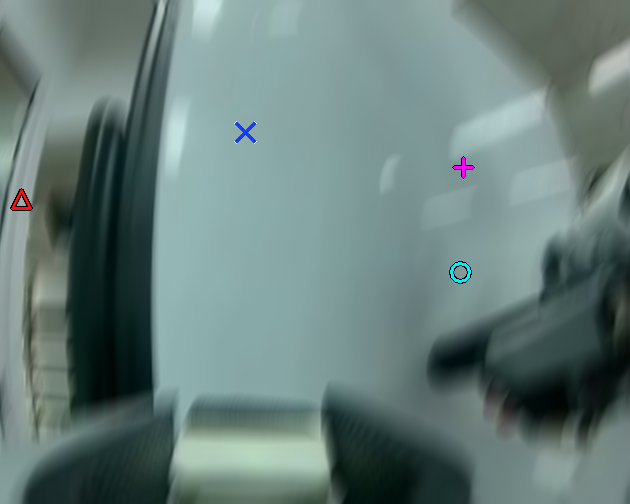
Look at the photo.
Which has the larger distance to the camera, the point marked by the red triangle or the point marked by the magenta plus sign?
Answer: the point marked by the red triangle
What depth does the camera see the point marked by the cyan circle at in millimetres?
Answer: approximately 231 mm
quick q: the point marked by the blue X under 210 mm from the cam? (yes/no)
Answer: yes
